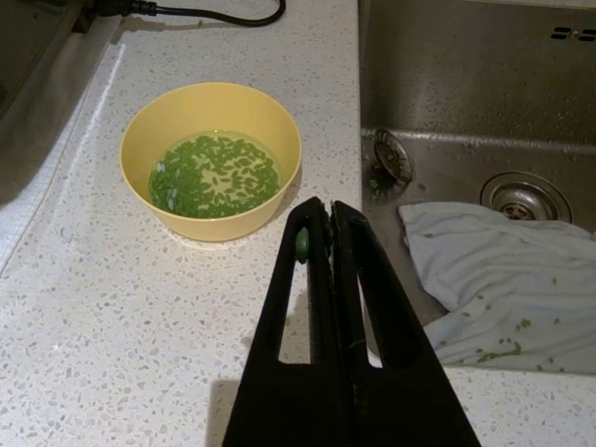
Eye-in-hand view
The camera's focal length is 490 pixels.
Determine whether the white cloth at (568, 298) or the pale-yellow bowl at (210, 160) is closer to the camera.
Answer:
pale-yellow bowl
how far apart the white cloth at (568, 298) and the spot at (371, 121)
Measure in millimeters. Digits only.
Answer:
268
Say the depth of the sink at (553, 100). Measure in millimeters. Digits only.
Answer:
526
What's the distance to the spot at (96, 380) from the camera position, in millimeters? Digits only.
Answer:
263
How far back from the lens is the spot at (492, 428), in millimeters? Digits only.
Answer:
268
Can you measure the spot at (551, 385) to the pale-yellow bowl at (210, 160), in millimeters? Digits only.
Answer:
252
